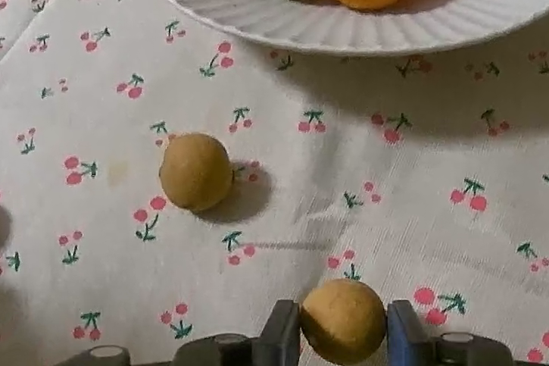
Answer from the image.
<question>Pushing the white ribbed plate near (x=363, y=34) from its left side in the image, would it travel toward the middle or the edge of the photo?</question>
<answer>The edge.</answer>
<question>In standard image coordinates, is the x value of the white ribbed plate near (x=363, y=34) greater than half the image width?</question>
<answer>Yes.</answer>
